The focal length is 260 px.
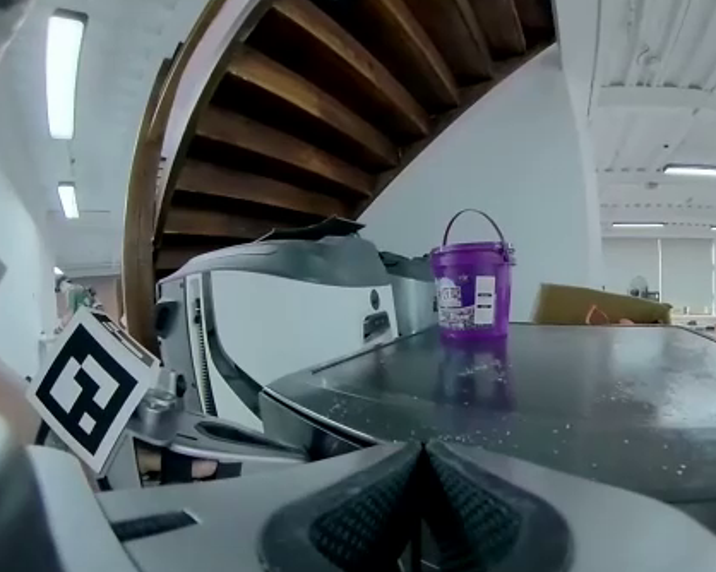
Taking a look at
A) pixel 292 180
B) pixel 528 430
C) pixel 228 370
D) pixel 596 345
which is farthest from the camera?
pixel 292 180

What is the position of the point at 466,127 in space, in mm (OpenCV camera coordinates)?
(621, -1019, 1409)

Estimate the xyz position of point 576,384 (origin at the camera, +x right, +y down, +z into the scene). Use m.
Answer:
(0.181, 0.082, 0.156)

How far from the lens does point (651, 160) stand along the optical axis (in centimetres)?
169.0

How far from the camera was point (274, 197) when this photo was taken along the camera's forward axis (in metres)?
1.53

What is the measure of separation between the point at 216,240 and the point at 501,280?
169.1cm

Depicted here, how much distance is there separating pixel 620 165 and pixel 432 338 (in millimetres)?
3890

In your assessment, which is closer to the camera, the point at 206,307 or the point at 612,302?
the point at 206,307

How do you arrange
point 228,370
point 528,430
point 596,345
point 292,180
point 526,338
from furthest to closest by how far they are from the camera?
point 292,180 > point 228,370 > point 526,338 > point 596,345 > point 528,430

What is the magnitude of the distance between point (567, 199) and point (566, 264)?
14.75 inches

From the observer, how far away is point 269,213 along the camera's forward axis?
172.3cm

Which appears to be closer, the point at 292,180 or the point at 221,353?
the point at 221,353

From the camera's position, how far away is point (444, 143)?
1.51 meters

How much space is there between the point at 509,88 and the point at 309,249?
1652mm

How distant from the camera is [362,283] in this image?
2.123 feet

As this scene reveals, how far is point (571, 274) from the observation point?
1.10m

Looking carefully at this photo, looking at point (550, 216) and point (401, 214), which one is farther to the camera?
point (401, 214)

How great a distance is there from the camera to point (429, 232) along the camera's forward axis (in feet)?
5.29

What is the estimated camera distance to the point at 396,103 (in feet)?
4.10

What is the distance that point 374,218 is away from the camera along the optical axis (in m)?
1.86

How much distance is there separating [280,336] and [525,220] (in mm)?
1388

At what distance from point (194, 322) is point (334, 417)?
560mm

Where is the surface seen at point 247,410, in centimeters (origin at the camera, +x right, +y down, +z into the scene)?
(-24.4, 25.2, 51.4)
